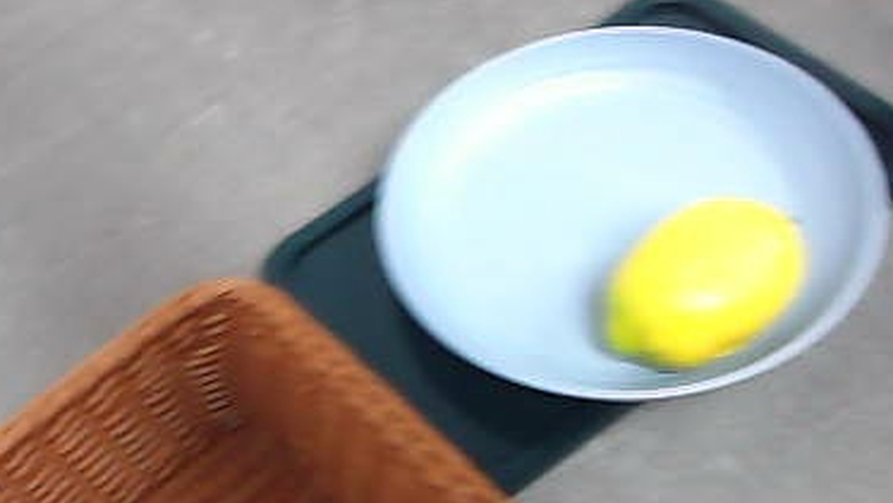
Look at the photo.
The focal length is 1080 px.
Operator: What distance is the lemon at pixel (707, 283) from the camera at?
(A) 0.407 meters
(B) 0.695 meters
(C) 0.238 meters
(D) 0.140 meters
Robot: A
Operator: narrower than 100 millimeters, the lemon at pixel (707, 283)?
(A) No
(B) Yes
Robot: B
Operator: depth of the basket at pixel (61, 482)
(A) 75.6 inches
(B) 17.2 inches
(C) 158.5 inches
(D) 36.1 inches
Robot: B
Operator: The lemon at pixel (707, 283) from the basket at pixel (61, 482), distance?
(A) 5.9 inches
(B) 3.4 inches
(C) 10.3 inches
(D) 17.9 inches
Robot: C
